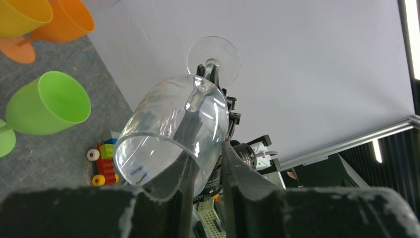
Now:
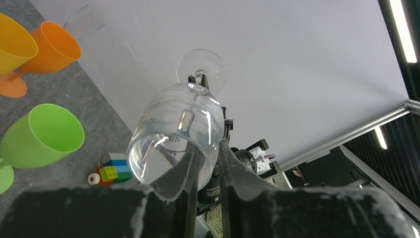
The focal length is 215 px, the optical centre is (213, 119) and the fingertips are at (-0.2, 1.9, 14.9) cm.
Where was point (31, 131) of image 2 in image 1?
[39, 96]
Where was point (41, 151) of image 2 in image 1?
[48, 118]
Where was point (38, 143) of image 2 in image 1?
[45, 109]
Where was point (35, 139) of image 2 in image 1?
[43, 105]
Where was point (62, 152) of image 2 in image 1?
[68, 122]
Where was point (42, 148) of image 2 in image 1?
[49, 115]
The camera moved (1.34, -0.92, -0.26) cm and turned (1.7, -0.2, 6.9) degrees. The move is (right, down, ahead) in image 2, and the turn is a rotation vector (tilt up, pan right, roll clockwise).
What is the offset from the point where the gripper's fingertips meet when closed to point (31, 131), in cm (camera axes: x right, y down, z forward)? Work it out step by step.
Match in image 1: (39, 96)
Lens distortion: small
Without the rotation = (39, 96) rotated by (-1.7, 0.2, -6.9) degrees = (39, 123)
Disparity in x = 39 − 31 = 8 px, too small to triangulate
Depth ≈ 27.6 cm
Right of the camera ≈ -23.7 cm
Down from the camera ≈ 1.5 cm
From the fingertips = (right, down, depth) − fingertips = (-23.7, 1.5, 27.6) − (-0.2, 1.9, 14.9) = (-23.5, -0.4, 12.7) cm
Between the fingers? no
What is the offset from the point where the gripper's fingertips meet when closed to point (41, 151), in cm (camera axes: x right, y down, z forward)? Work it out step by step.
Match in image 1: (48, 118)
Lens distortion: small
Without the rotation = (48, 118) rotated by (-1.7, 0.2, -6.9) degrees = (50, 144)
Disparity in x = 50 − 41 = 9 px, too small to triangulate
Depth ≈ 28.7 cm
Right of the camera ≈ -23.3 cm
Down from the camera ≈ 4.3 cm
From the fingertips = (right, down, depth) − fingertips = (-23.3, 4.3, 28.7) − (-0.2, 1.9, 14.9) = (-23.1, 2.4, 13.8) cm
Between the fingers? no
